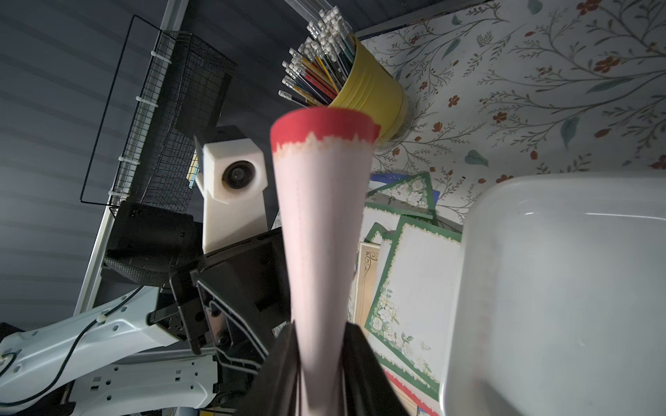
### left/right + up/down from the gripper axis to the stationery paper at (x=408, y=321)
right by 4 inches, down by 7 inches

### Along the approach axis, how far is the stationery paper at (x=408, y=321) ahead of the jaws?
about 6 inches

